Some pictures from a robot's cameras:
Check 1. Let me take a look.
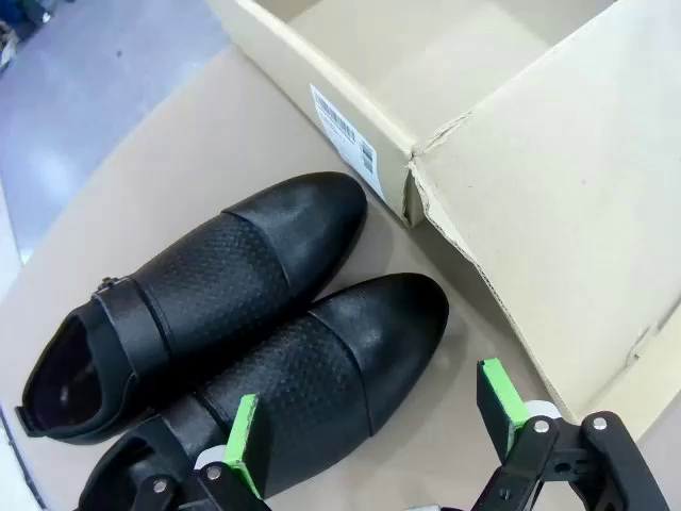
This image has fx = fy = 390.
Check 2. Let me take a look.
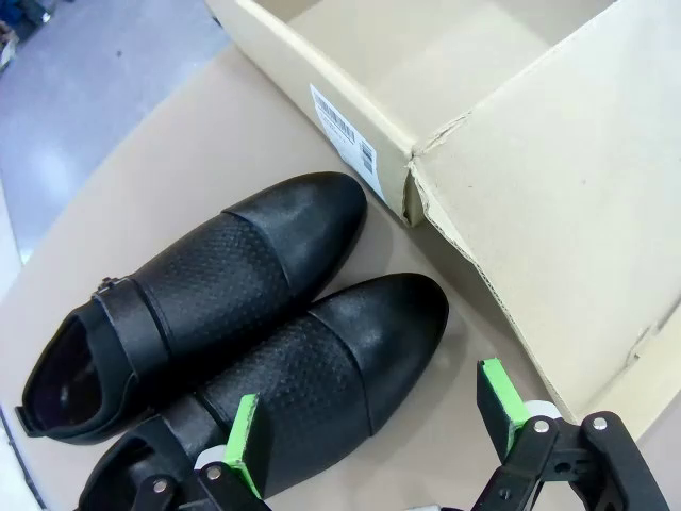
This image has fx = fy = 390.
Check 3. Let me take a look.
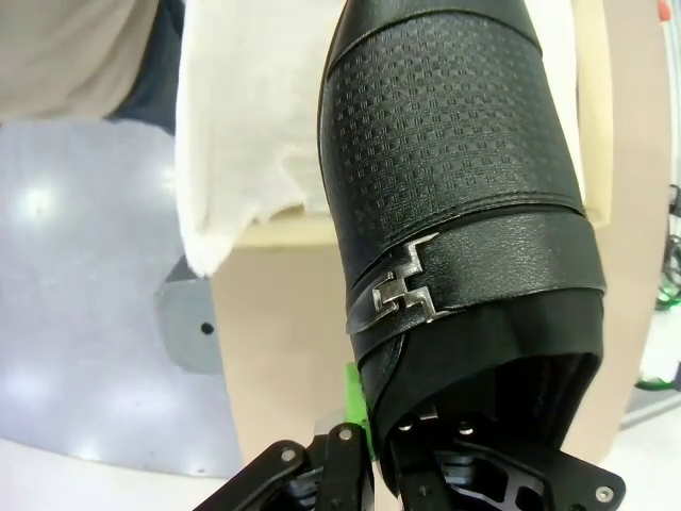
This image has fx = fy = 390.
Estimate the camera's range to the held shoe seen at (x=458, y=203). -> 3.9 inches.
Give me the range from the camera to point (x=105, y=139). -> 45.9 inches.
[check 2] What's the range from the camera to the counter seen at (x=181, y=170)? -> 11.3 inches.
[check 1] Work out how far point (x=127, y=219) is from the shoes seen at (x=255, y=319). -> 6.7 inches.
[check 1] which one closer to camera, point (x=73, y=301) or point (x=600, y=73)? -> Point (x=600, y=73).
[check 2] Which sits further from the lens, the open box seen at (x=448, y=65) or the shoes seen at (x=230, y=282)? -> The open box.
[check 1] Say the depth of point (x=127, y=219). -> 11.4 inches.
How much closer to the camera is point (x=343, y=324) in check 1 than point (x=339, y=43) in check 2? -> 2.6 inches.
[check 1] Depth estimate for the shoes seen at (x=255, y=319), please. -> 8.3 inches.
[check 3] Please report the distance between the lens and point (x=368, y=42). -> 4.4 inches.
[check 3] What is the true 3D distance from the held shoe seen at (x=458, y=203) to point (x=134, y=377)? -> 67.2 inches.
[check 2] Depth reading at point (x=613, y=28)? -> 5.2 inches.
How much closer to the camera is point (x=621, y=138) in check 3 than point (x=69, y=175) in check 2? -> 43.9 inches.
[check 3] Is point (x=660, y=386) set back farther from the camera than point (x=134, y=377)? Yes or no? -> No.
